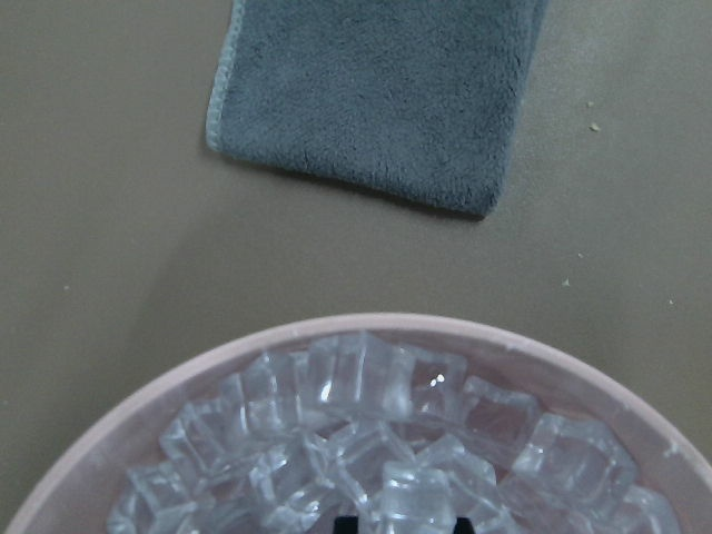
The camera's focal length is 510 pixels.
Could you estimate how far the surface at (505, 238) is from the camera in mm? Roughly is fine. Return JSON.
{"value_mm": 222}
Could you estimate how far the surface at (378, 98) is from the camera in mm? Roughly is fine. Return JSON.
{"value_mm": 211}
Could you estimate how far the surface at (414, 484) is from the camera in mm? Roughly is fine. Return JSON.
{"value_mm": 159}
Could you estimate how far the surface at (76, 190) is from the camera in mm? Roughly is fine. Return JSON.
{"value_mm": 216}
Could you estimate how far the surface at (535, 404) is from the camera in mm? Roughly is fine. Return JSON.
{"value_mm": 154}
Could you estimate how far the surface at (433, 243) is from the camera in mm? Roughly is fine. Return JSON.
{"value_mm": 220}
